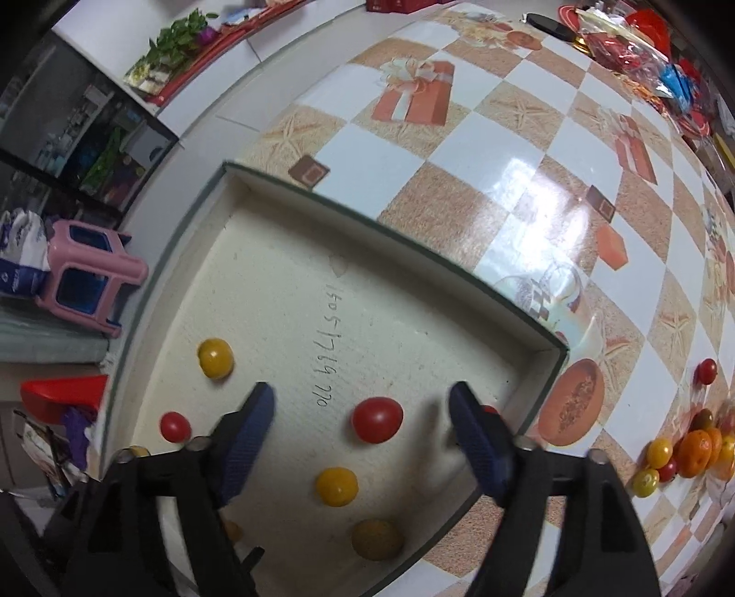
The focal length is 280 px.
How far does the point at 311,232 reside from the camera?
155 millimetres

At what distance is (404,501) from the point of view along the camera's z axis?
0.13 metres

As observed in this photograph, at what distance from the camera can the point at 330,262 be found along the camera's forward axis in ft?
0.49

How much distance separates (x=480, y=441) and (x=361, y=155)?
17.0 centimetres

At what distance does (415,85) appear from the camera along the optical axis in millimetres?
164

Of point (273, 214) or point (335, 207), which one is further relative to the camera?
point (273, 214)

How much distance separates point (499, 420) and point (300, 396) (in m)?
0.10

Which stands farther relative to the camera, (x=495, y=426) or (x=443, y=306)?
(x=443, y=306)

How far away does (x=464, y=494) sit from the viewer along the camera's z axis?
10.3cm

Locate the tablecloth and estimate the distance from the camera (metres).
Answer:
[519,179], 0.144 metres

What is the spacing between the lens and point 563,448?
0.385 ft

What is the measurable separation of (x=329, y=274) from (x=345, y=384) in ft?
0.19

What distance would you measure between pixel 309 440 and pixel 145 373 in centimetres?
13.6

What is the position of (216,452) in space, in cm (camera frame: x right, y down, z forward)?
(-4.3, 4.1, 6.9)

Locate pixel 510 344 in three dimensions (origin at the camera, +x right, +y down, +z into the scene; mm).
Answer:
(76, 15, 129)

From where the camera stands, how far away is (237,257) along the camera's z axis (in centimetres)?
16.3

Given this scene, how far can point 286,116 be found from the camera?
175 mm

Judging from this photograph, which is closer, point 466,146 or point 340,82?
point 466,146
